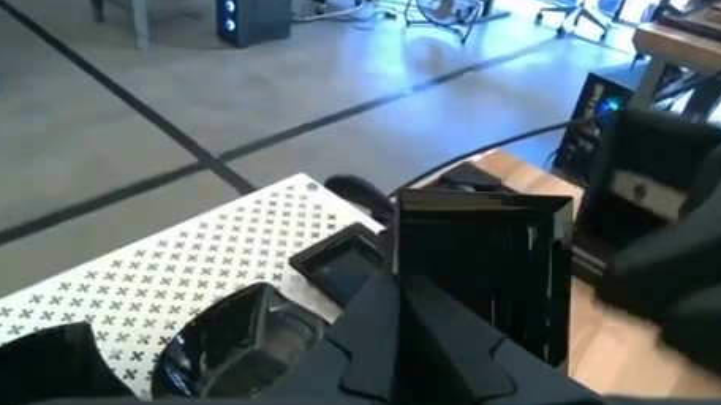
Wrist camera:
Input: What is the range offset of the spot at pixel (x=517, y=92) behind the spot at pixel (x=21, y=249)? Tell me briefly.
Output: Close to 1.58 metres.
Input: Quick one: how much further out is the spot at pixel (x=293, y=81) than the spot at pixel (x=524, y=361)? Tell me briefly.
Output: Approximately 2.85 metres.
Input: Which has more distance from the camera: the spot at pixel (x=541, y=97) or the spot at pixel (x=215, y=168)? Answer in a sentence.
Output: The spot at pixel (x=541, y=97) lies farther out.
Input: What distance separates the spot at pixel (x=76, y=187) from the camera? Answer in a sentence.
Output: It's 1.88 metres away.
